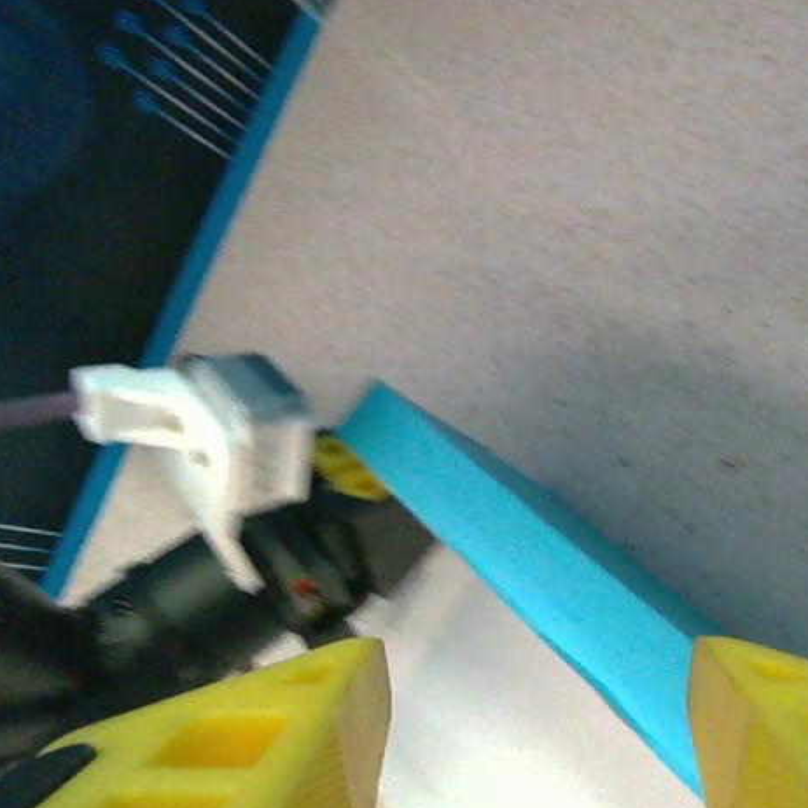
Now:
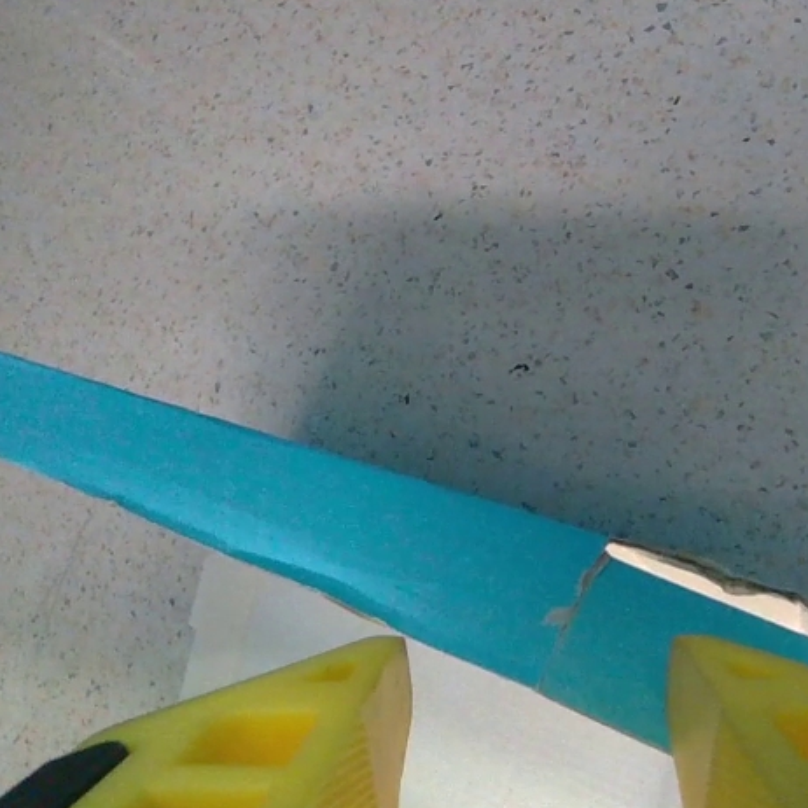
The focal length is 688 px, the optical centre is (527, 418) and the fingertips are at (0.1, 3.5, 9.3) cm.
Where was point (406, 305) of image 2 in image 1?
[642, 387]
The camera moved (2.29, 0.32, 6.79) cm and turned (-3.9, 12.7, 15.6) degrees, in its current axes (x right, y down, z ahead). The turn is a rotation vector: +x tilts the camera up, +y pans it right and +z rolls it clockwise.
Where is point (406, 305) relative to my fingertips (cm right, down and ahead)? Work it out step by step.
In image 1: (642, 387)
Lens distortion: small
Without the rotation = (642, 387) rotated by (3.9, -12.7, -15.6) degrees = (472, 332)
Disparity in x = 472 - 406 = 66 px
Pixels from centre = 472 - 527 = -55 px
Depth = (focal length * move right - pixels from centre * move ahead) / disparity = (688 * 2.29 - (-55) * 6.79) / 66 = (1575.52 - (-373.45)) / 66 = 1948.97 / 66 = 29.5 cm
Right of the camera = (x - centre x) * depth / focal length = (406 - 527) * 29.5 / 688 = -5.2 cm
Down from the camera = (y - centre y) * depth / focal length = (305 - 418) * 29.5 / 688 = -4.8 cm
From the fingertips = (right, down, depth) - fingertips = (-5.2, -4.8, 29.5) - (0.1, 3.5, 9.3) = (-5.3, -8.3, 20.2) cm
Between the fingers? no
